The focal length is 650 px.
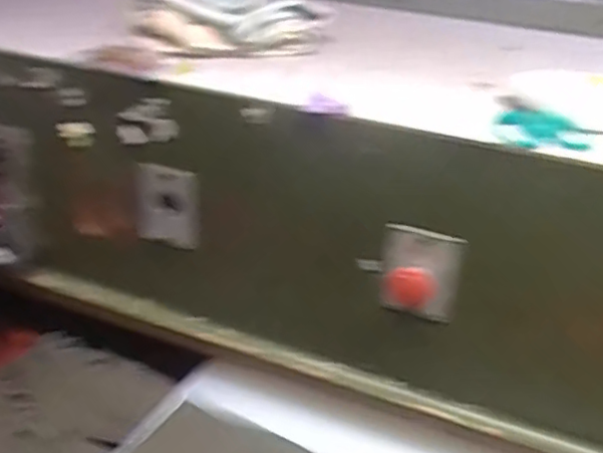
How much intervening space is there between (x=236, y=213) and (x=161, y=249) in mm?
112

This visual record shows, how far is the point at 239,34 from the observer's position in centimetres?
74.1

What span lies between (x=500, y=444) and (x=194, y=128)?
1.425 feet

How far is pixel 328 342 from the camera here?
69.5 centimetres

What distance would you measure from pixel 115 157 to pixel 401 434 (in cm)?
42.7

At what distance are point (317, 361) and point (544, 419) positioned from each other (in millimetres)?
240

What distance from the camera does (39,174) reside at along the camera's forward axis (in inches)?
31.22

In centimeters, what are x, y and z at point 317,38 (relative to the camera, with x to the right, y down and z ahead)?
(2.0, -23.4, 81.0)

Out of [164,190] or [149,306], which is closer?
[164,190]

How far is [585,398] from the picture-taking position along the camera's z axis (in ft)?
2.107

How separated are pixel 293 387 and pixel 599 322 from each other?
0.313 m

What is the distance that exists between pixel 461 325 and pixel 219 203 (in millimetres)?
284

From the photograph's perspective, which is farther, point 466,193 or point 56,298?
point 56,298

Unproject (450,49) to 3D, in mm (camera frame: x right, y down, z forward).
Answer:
(206, -243, 888)

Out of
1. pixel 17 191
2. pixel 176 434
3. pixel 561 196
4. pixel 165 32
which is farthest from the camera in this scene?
pixel 17 191

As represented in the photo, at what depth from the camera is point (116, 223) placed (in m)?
0.779

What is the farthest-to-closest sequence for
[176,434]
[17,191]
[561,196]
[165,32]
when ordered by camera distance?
1. [17,191]
2. [165,32]
3. [176,434]
4. [561,196]

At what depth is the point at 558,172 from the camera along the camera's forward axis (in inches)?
21.08

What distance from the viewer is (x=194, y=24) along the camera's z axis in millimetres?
735

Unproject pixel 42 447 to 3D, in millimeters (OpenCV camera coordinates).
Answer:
(-264, 226, 678)

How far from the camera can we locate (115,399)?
741 millimetres

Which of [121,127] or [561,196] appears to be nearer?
[561,196]

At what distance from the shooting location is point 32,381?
75.9cm
